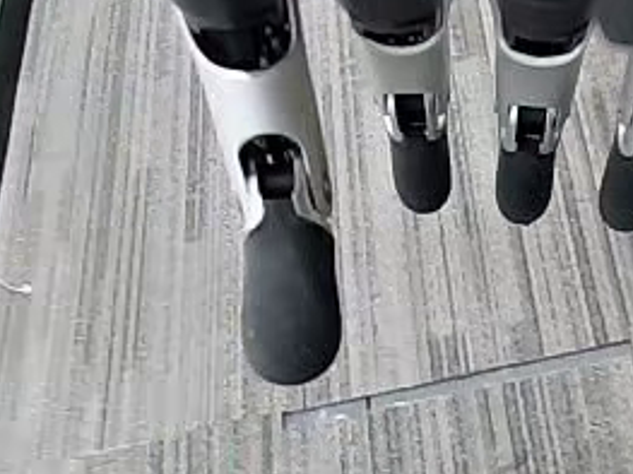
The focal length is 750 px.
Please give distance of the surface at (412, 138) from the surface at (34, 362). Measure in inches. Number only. 25.0
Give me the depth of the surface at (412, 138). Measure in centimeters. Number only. 17.5
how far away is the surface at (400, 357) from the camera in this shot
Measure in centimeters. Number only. 57.8
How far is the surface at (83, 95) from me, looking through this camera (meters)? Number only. 0.923
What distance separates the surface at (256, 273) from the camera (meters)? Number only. 0.123
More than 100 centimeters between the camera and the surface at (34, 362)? no
